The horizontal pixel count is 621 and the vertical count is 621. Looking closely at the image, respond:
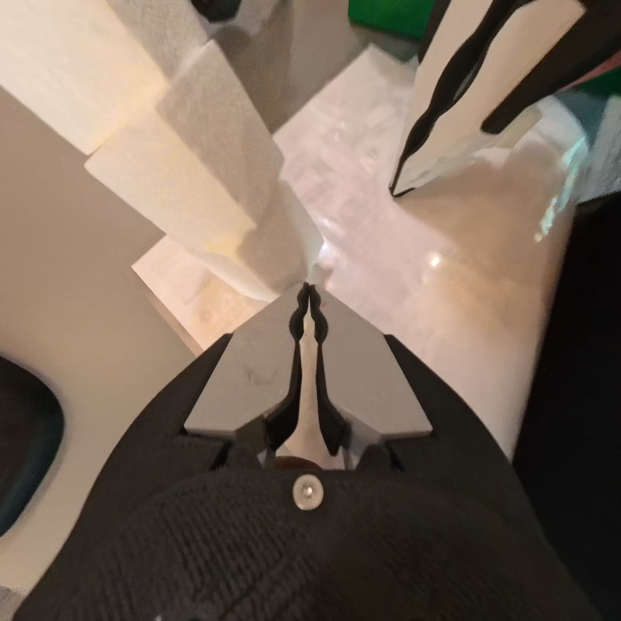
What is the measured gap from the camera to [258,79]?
225mm

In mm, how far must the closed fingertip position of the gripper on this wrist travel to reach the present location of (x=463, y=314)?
127

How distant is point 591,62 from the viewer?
0.09 m

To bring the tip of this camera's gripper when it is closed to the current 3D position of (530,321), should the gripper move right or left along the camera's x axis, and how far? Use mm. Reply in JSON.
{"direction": "right", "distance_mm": 166}

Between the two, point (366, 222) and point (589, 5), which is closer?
point (589, 5)

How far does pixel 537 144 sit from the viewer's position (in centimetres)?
21.4

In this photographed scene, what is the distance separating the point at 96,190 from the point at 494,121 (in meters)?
0.27

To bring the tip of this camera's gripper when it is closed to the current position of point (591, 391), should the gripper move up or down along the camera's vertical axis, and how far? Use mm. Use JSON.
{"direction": "down", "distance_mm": 62}

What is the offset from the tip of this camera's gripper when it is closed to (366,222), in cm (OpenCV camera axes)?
(4.6, -5.7, 6.2)

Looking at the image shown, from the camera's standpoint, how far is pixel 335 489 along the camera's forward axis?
1.98 inches

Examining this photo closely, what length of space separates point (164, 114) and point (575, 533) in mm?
263

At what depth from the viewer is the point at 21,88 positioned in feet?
0.22

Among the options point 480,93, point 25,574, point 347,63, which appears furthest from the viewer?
point 347,63

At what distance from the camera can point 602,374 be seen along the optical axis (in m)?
0.15

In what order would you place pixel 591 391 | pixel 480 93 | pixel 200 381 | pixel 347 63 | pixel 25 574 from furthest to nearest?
1. pixel 347 63
2. pixel 25 574
3. pixel 591 391
4. pixel 480 93
5. pixel 200 381

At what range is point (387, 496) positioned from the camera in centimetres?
4.9

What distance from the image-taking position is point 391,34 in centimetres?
23.5

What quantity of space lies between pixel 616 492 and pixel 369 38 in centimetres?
36.3

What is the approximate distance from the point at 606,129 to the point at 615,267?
0.16m

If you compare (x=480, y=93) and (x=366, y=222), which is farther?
(x=366, y=222)

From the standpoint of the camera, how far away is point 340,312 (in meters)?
0.11

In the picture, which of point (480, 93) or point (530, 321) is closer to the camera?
point (480, 93)

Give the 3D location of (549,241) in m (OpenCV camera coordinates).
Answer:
(0.189, -0.055, 0.206)

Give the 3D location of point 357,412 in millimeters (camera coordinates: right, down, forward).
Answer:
(12, 27, 68)

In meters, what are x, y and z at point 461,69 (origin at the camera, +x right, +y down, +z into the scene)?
(0.079, -0.126, 0.136)

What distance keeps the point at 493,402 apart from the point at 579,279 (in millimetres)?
107

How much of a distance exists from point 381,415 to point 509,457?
0.584 ft
